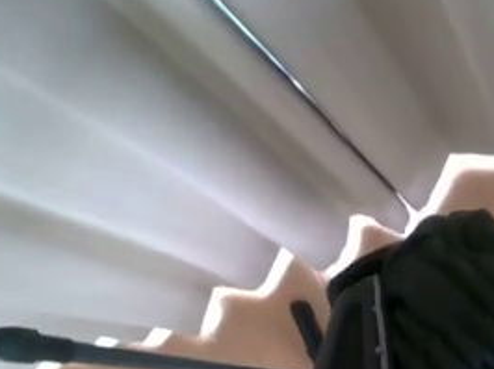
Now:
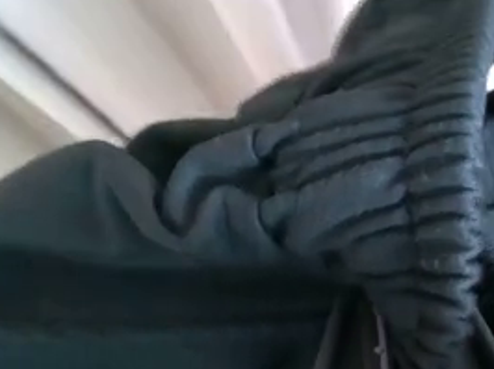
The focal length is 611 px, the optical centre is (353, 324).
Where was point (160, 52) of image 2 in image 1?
[389, 59]
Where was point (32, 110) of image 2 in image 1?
[274, 122]
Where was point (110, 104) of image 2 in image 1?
[342, 112]
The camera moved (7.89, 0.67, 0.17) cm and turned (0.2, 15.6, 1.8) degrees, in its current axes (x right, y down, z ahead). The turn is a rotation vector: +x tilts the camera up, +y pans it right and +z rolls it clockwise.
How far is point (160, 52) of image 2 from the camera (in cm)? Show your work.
Same point in image 1: (389, 59)
Lens distortion: small
Corrected for the turn = (389, 59) rotated by (-0.2, -15.6, -1.8) degrees = (212, 57)
Shift in x = 212 - 160 = 52 px
Pixels from centre = 212 - 353 = -141 px
Depth = (focal length * move right - pixels from centre * move ahead) / shift = (611 * 7.89 - (-141) * 0.17) / 52 = (4820.79 - (-23.97)) / 52 = 4844.76 / 52 = 93.2 cm
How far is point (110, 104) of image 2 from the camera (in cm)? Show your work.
Same point in image 1: (342, 112)
Lens distortion: small
Corrected for the turn = (342, 112) rotated by (-0.2, -15.6, -1.8) degrees = (164, 108)
Shift in x = 164 - 110 = 54 px
Pixels from centre = 164 - 353 = -189 px
Depth = (focal length * move right - pixels from centre * move ahead) / shift = (611 * 7.89 - (-189) * 0.17) / 54 = (4820.79 - (-32.13)) / 54 = 4852.92 / 54 = 89.9 cm
